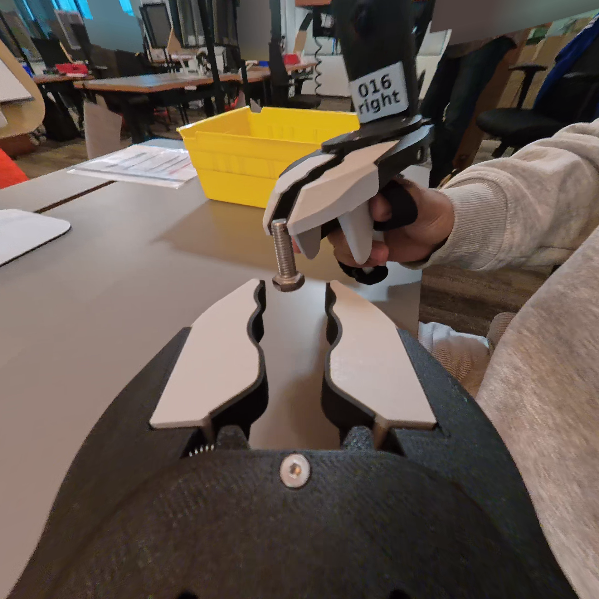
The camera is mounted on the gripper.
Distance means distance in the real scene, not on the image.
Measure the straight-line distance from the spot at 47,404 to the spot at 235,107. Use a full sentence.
A string stretched from the spot at 47,404 to the spot at 235,107 would measure 138.8 inches.
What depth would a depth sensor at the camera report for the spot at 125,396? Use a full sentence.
The spot at 125,396 lies at roughly 2.7 inches from the camera.
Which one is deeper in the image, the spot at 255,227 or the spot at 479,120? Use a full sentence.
Of the two, the spot at 479,120 and the spot at 255,227, the farther is the spot at 479,120.
